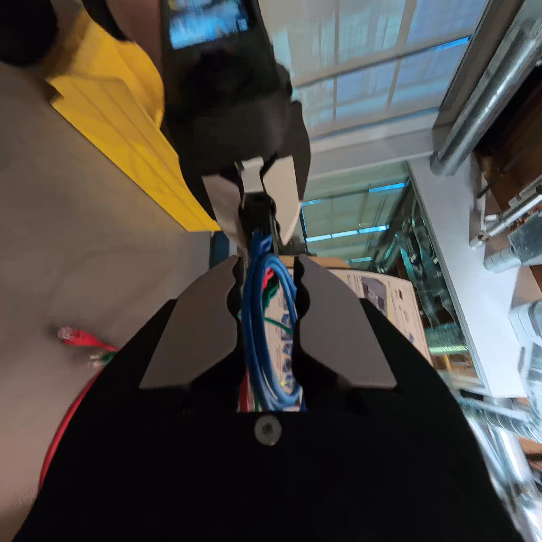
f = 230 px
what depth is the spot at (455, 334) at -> 3.33 meters.
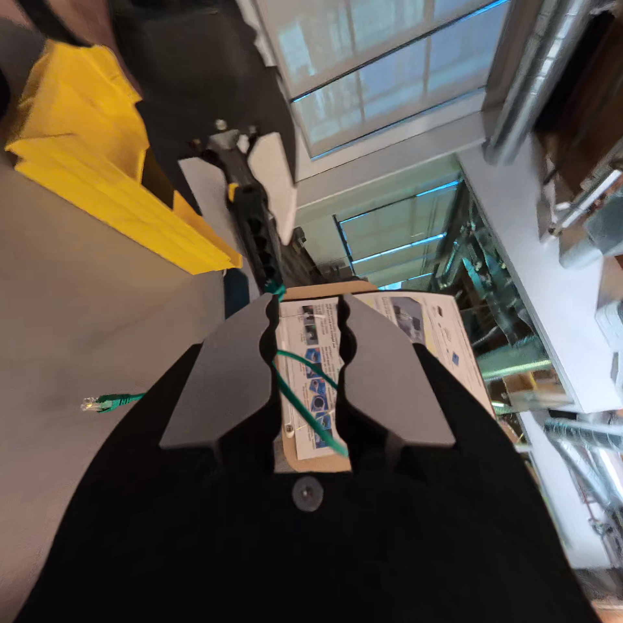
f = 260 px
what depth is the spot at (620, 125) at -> 2.30 meters.
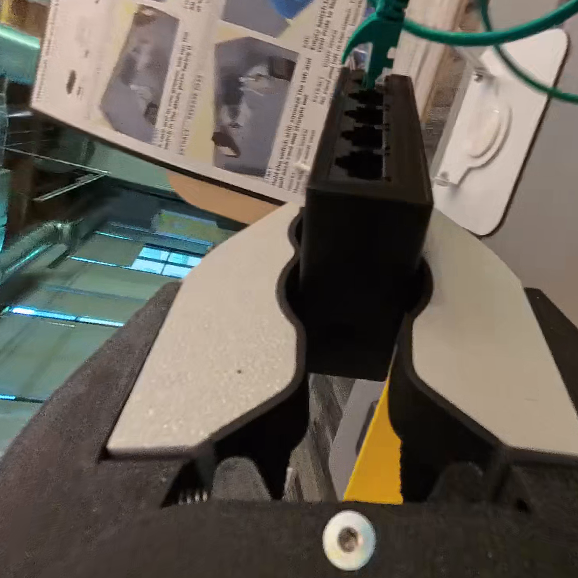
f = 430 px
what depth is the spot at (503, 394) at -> 0.07 meters.
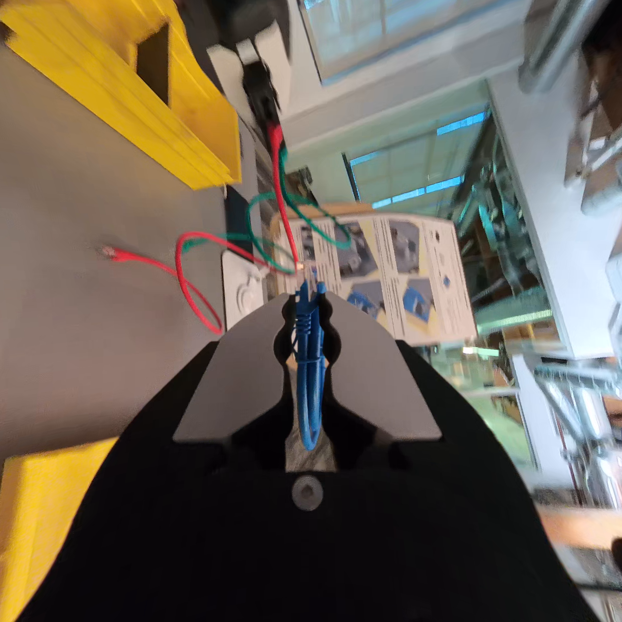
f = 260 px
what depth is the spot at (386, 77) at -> 2.91 meters.
